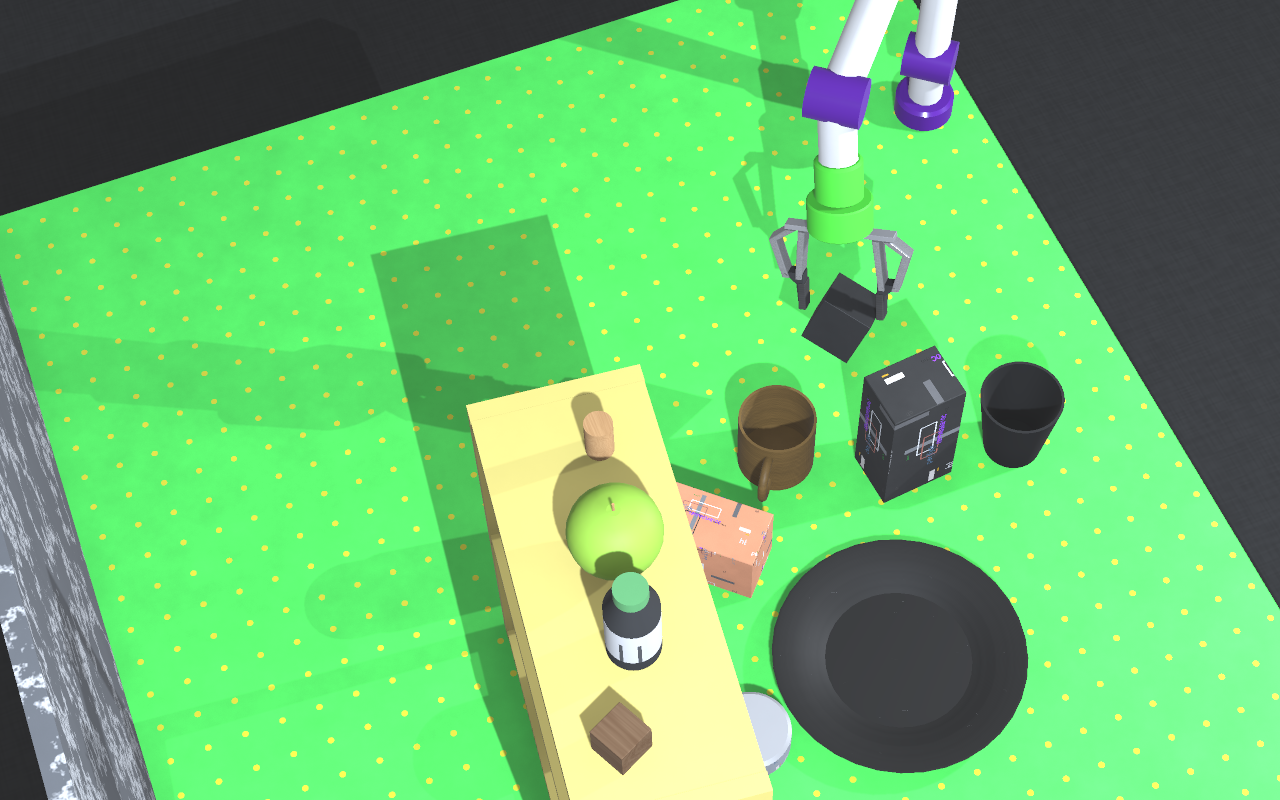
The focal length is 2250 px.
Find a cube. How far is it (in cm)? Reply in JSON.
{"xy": [621, 738], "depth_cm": 180.9}
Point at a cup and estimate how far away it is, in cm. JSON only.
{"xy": [1019, 412], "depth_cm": 250.5}
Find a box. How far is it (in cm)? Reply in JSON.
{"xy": [728, 539], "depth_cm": 236.3}
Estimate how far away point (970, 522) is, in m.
2.456
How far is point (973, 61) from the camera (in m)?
3.603
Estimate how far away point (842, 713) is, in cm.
233.6
